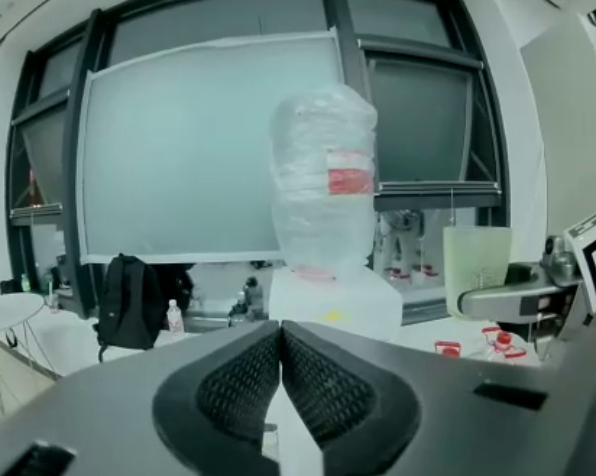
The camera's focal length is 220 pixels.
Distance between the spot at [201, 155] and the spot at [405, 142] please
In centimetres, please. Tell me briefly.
Around 110.4 cm.
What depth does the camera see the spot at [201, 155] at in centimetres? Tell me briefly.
Around 98.8 cm.
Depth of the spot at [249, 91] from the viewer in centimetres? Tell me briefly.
Depth: 94.5 cm.
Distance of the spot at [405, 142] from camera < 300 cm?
Yes.
